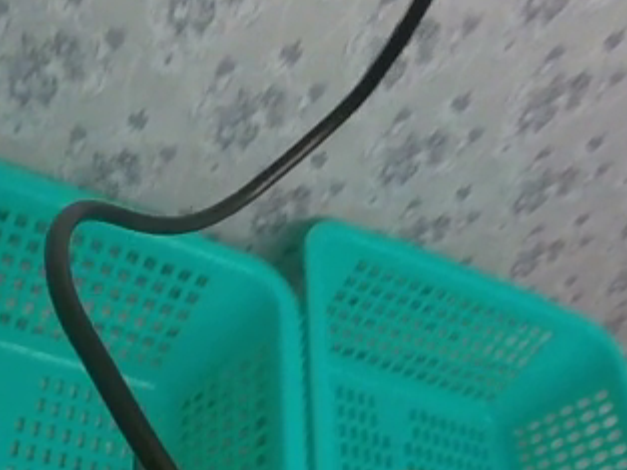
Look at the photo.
Query: Say how much deeper the spot at pixel (185, 327) sits than the spot at pixel (267, 451). Report lengths in m.
Result: 0.071
Query: What's the depth to the spot at pixel (89, 23)? Report lengths in m.
Result: 0.359
Query: i need the depth for the spot at pixel (19, 135)
Report lengths in m.
Result: 0.399
